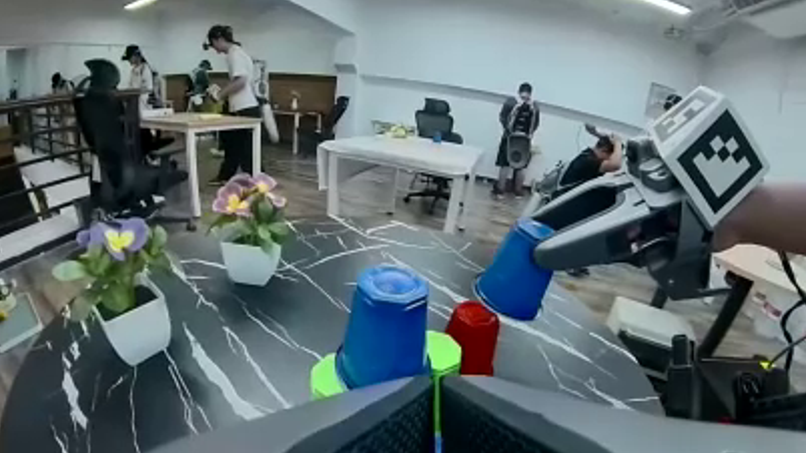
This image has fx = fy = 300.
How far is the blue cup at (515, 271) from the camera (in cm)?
26.4
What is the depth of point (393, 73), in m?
4.52
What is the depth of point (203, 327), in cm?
30.1
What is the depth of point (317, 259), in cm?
49.9
